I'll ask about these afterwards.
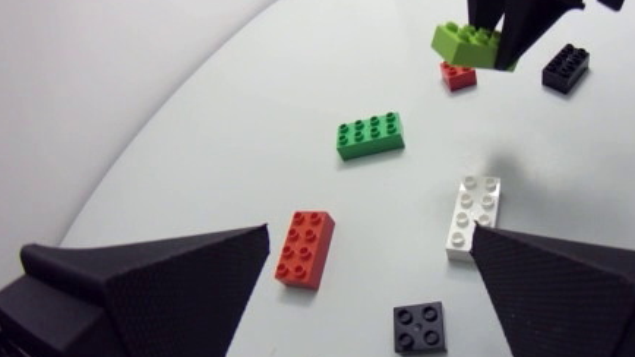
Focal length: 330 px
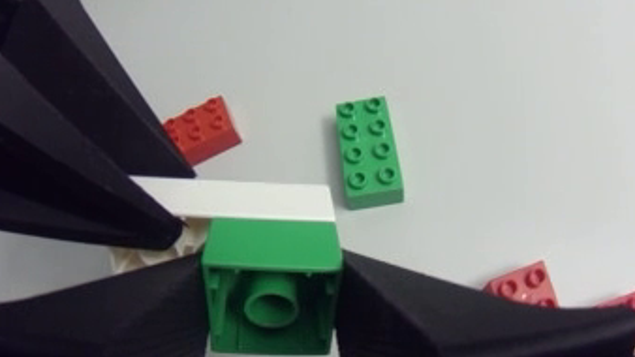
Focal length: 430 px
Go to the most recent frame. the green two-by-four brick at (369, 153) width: 31 mm
